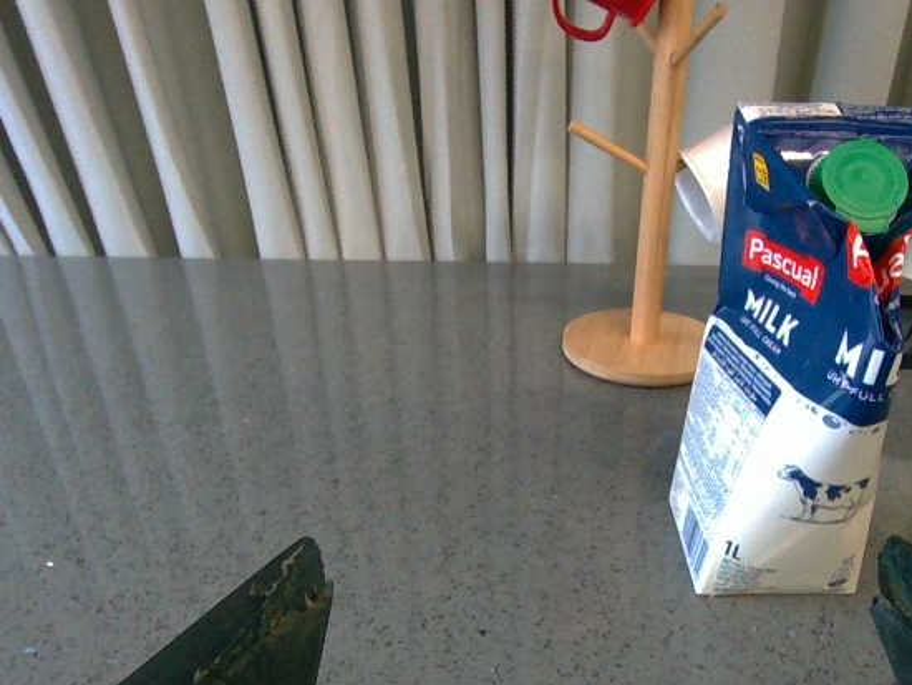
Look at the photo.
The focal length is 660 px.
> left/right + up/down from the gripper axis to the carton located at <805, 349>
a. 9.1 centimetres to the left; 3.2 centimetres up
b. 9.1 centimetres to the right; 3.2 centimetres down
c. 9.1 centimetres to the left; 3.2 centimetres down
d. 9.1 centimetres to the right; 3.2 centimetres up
b.
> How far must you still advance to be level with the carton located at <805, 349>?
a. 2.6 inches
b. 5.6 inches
b.
